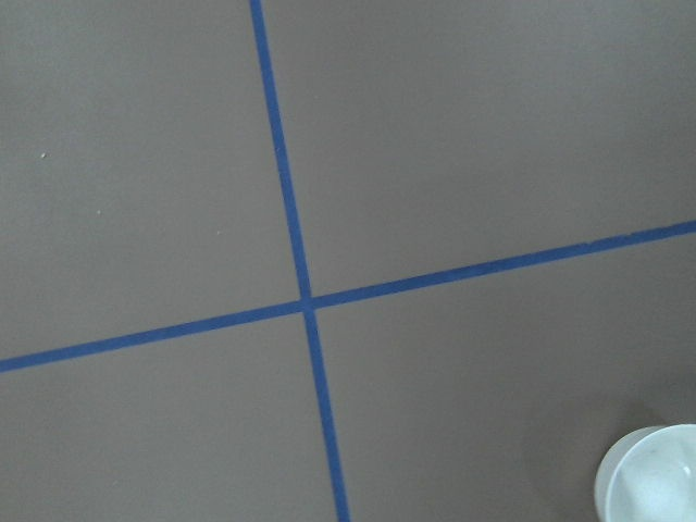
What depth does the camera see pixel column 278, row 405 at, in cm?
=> 40.6 cm
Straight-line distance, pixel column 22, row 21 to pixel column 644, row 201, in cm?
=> 55.0 cm
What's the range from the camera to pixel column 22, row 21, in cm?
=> 43.6 cm
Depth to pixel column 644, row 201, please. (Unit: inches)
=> 16.2 in
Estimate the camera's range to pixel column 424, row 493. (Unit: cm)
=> 39.7 cm
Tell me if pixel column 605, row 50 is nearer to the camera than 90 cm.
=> Yes
